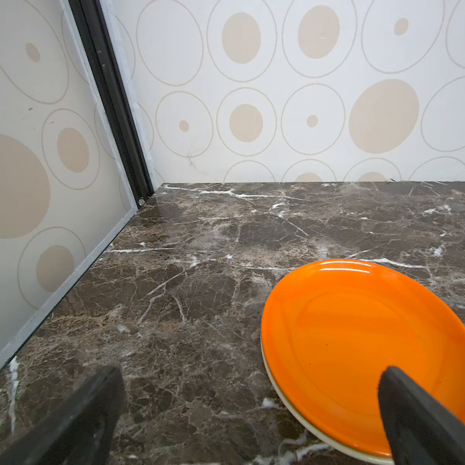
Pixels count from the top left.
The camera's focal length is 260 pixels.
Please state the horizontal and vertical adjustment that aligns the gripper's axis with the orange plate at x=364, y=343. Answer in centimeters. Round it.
Go 9 centimeters to the right and 8 centimeters down.
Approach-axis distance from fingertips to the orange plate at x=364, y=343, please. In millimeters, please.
85 millimeters along the approach axis.
